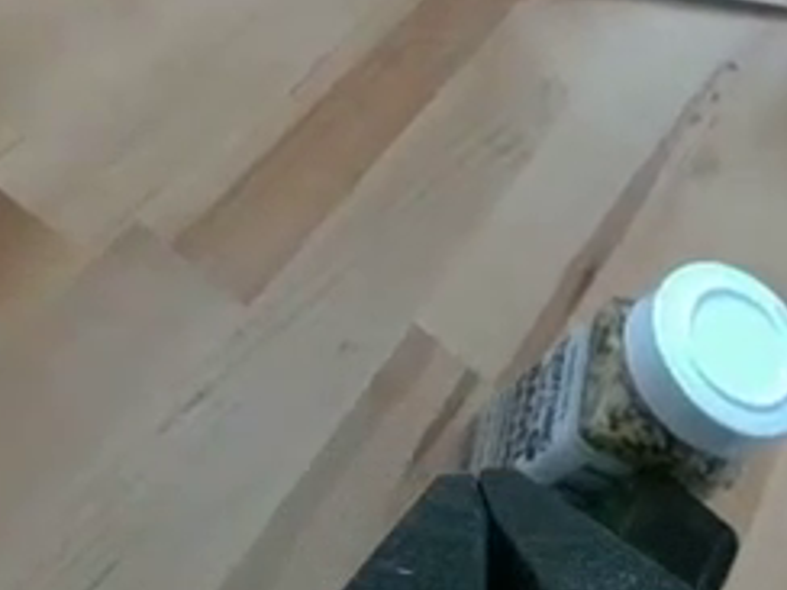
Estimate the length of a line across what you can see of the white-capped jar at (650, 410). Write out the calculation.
True span ≈ 5.0 cm
Edges: (583, 326), (712, 487)
Apparent span = √((712 - 583)² + (487 - 326)²) = 206 px
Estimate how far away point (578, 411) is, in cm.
25.7
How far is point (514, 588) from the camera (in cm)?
8.4
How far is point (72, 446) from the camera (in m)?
0.284
